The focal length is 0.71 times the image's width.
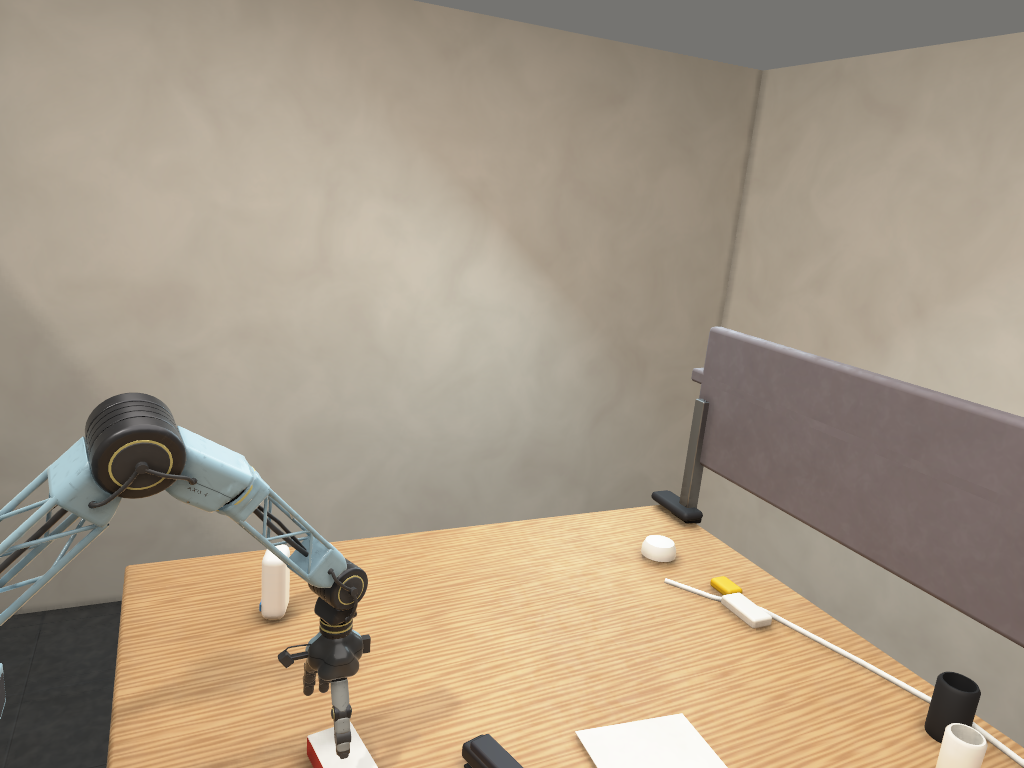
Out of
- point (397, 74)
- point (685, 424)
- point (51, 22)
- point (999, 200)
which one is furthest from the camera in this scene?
point (685, 424)

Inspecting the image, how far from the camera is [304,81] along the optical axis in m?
2.975

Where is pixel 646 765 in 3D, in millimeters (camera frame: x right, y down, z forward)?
(273, 773, 1497)

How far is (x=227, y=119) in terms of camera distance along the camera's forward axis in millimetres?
2898

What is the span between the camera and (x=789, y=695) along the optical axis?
177.1 cm

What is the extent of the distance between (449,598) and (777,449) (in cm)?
111.1

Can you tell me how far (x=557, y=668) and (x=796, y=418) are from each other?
1.055 meters

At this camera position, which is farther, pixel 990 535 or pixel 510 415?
pixel 510 415

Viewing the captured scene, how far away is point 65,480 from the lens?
96.6 centimetres

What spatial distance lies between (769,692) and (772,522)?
223.3 centimetres

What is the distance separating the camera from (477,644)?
1.857 meters

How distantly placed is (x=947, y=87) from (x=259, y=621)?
3170 mm

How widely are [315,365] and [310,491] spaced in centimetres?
60.6

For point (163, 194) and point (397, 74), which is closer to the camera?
point (163, 194)

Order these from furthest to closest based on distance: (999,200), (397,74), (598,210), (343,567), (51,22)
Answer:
(598,210)
(397,74)
(999,200)
(51,22)
(343,567)

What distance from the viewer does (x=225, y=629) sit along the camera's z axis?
1.823m

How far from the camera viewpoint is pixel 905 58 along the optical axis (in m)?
3.121

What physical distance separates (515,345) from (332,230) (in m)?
1.051

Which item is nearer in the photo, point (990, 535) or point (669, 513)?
point (990, 535)

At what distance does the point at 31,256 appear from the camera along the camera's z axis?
9.024 ft

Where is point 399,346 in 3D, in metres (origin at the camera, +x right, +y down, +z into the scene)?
(-0.524, -0.175, 3.439)

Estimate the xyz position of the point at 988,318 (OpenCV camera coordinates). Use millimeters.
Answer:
(1827, -251, 2833)

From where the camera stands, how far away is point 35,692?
2.632m
